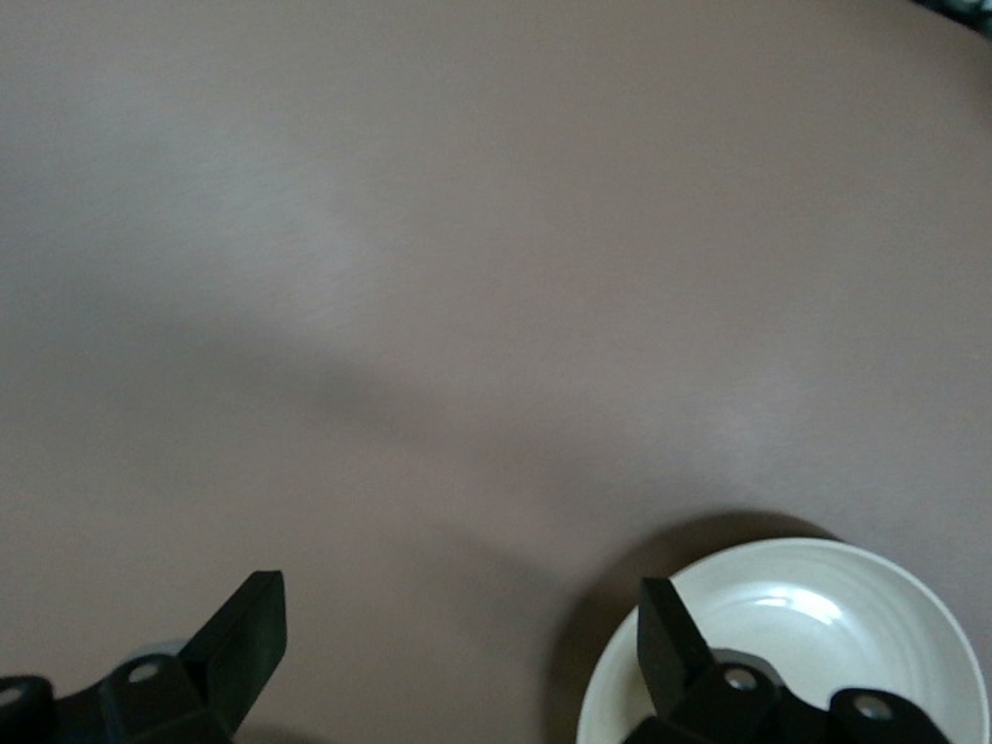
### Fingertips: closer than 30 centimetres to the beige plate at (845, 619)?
yes

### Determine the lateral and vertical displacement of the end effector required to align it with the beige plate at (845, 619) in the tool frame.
18.1 centimetres right and 6.8 centimetres down

